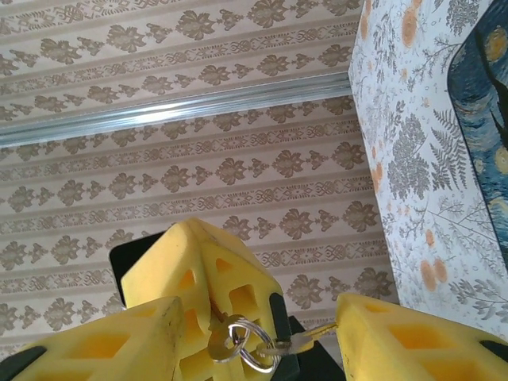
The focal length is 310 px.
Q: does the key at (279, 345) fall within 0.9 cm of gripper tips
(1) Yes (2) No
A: 2
